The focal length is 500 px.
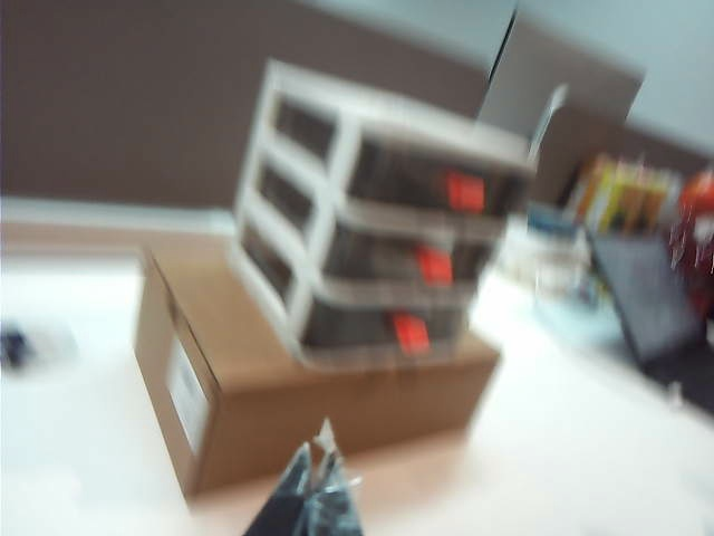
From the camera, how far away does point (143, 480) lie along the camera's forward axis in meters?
0.313

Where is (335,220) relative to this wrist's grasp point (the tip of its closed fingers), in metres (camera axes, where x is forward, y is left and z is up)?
(0.194, 0.009, 0.066)

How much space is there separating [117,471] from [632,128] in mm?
1319

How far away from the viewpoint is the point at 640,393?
2.030ft

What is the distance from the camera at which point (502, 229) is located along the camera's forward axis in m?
0.344

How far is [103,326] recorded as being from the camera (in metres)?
0.450

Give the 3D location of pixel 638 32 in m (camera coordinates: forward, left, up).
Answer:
(1.519, -0.813, 0.706)

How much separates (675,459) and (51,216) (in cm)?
73.1

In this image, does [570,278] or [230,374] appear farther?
[570,278]

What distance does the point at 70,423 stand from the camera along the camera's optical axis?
339 millimetres

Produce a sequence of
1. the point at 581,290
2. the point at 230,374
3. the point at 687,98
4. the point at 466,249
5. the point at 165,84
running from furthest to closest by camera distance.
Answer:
the point at 687,98 → the point at 581,290 → the point at 165,84 → the point at 466,249 → the point at 230,374

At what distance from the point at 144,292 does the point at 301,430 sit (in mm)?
175

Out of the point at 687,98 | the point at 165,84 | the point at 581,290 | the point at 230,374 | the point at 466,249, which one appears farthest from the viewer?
the point at 687,98

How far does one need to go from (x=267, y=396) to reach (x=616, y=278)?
568 millimetres

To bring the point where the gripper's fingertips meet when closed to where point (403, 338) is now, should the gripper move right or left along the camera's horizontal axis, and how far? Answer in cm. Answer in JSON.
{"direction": "right", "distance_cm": 3.3}

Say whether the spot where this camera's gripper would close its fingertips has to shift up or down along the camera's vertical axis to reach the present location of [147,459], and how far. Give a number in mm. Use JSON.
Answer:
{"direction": "down", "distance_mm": 85}

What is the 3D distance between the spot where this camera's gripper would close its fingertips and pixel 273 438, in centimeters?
22.6

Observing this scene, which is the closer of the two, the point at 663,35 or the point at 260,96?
the point at 260,96

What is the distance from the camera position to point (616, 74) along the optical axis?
1138 millimetres

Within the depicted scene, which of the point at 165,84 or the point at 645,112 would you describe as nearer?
the point at 165,84

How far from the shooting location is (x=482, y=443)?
438 millimetres

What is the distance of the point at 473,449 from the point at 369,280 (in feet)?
0.692

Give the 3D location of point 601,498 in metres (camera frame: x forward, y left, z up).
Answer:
(0.414, -0.191, -0.186)

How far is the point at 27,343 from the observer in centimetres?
38.1

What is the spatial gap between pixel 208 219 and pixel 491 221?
1.597 feet

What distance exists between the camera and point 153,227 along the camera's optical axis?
2.197 feet

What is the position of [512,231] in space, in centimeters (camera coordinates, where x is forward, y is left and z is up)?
(97.2, -28.0, 7.2)
